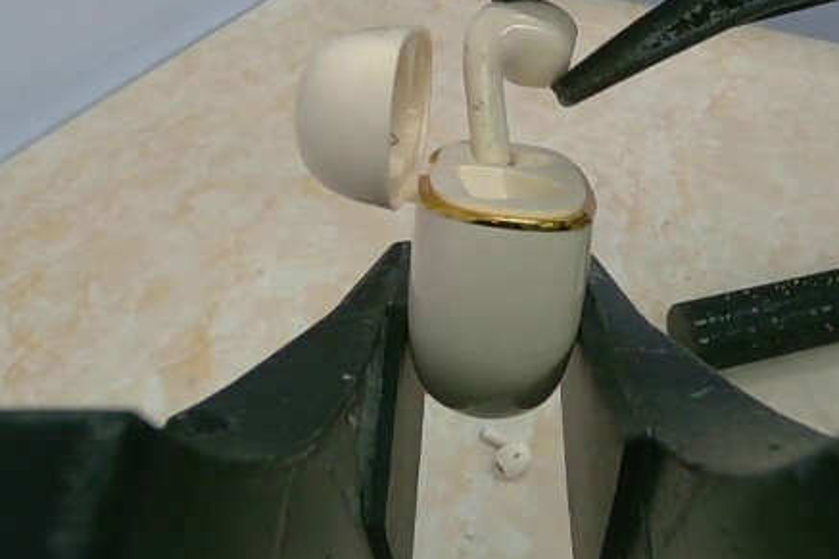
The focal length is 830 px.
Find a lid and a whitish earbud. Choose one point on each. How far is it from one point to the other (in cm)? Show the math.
Lid: at (365, 77), depth: about 9.4 cm
Whitish earbud: at (525, 29), depth: about 12.9 cm
Offset in the image plane: about 2.2 cm
Depth offset = 12.9 - 9.4 = 3.5 cm
Total distance = sqrt(offset in the image plane^2 + depth offset^2) = sqrt(2.2^2 + 3.5^2) = 4.1 cm
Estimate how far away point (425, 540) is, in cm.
36.9
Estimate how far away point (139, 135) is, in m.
0.633
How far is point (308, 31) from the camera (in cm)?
77.6
